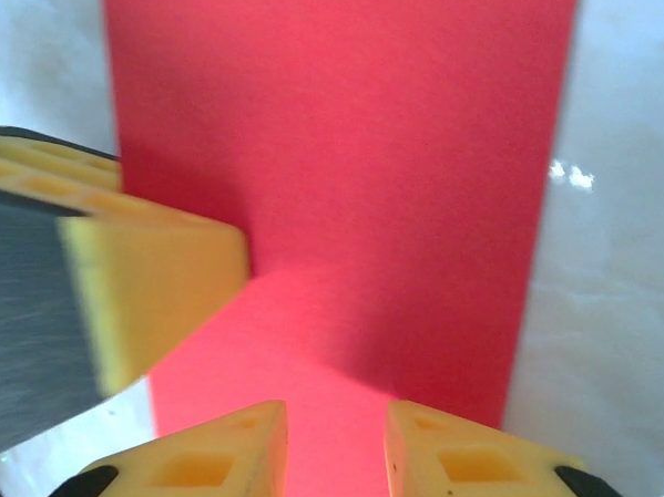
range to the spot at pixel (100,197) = 3.4 in
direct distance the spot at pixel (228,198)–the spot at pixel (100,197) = 1.2 in
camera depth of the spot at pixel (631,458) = 3.1 in
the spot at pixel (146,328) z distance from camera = 2.8 in
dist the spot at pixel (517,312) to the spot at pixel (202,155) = 3.2 in
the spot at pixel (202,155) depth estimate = 4.3 in
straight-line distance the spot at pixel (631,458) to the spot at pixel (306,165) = 3.4 in
